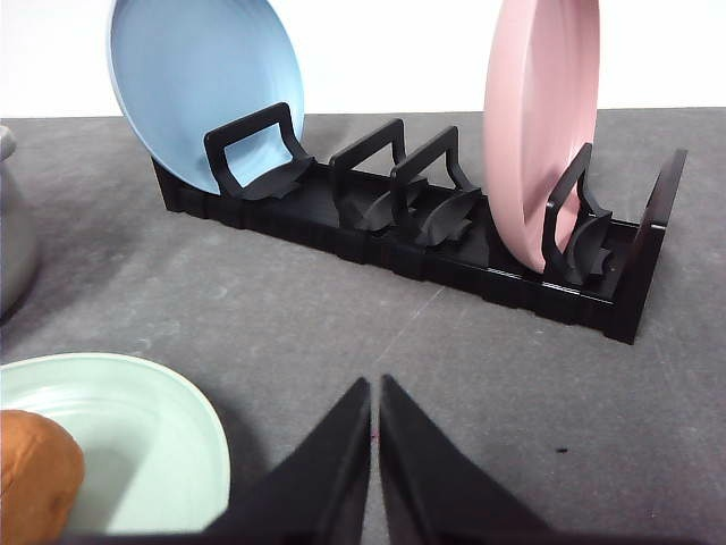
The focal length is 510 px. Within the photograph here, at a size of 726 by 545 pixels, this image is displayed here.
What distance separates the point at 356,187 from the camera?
0.489 metres

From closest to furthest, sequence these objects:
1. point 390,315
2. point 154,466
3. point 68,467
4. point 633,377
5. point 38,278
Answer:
point 68,467, point 154,466, point 633,377, point 390,315, point 38,278

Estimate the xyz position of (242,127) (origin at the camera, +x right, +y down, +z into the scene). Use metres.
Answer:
(-0.114, -0.125, 0.447)

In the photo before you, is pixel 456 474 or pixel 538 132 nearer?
pixel 456 474

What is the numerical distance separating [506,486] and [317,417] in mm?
99

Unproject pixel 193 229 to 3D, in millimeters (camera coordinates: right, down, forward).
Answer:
(-156, -36, 446)

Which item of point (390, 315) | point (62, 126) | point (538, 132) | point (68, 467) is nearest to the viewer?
point (68, 467)

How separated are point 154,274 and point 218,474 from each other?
0.702 ft

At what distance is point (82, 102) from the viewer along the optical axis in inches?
29.50

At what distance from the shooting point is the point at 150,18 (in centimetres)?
40.9

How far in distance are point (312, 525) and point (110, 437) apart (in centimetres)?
23.2

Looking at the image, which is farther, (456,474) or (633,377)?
(633,377)

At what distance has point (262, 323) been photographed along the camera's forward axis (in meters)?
0.336

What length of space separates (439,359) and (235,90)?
333mm

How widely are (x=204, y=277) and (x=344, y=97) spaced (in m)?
0.411

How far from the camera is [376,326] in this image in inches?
12.94

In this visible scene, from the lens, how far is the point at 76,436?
10.19 inches

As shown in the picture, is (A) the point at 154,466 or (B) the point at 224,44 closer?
(A) the point at 154,466

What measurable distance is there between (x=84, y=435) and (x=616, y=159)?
522mm

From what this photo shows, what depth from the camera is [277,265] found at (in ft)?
1.292

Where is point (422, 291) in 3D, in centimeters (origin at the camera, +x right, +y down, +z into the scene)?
(3.5, 1.4, 35.8)

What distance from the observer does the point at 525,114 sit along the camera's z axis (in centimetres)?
33.2

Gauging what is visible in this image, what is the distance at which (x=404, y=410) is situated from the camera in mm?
105
